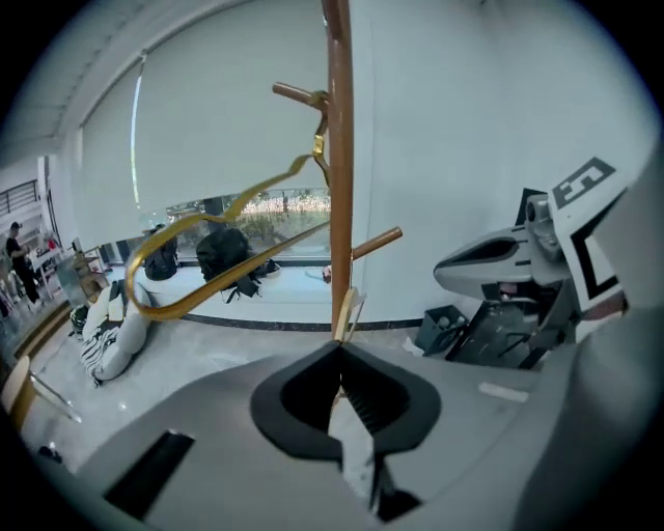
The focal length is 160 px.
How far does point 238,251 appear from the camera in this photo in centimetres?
83.2

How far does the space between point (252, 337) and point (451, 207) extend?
1.50 m

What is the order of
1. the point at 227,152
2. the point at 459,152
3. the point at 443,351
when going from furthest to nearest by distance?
the point at 443,351
the point at 227,152
the point at 459,152

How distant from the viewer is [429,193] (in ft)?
2.19

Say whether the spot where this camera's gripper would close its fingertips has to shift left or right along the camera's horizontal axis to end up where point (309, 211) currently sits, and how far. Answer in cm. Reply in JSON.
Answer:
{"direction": "left", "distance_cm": 15.4}

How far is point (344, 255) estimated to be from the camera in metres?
0.24

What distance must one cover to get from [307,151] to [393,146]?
0.44m

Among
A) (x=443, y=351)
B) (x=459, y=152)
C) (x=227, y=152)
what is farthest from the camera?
(x=443, y=351)

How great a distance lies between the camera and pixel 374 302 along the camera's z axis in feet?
3.15

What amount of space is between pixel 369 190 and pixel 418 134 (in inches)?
14.52

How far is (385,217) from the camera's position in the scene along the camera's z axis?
723mm

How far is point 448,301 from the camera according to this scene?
3.268ft

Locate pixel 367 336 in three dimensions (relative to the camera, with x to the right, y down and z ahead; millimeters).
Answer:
(256, 518, 1056)

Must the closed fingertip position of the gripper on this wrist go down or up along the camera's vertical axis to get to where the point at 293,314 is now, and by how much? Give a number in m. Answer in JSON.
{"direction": "down", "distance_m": 0.275}

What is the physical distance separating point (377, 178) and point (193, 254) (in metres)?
1.54

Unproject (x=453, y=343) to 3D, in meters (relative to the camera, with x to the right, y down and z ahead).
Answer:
(0.859, 0.558, 0.870)

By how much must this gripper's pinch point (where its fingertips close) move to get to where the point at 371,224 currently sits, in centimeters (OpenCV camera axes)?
(18.6, -25.3, 62.8)

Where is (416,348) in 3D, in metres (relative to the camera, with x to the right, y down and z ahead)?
(0.562, 0.561, 0.895)

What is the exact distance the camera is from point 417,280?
898 millimetres

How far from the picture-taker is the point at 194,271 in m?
1.05

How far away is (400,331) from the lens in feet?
3.56

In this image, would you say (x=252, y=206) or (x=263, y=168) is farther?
(x=252, y=206)

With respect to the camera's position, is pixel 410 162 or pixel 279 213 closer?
pixel 410 162

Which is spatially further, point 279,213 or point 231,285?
point 279,213

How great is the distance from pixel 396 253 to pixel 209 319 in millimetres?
1438

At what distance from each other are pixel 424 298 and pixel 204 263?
1.39 meters

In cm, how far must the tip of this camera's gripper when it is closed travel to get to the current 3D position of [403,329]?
121.2
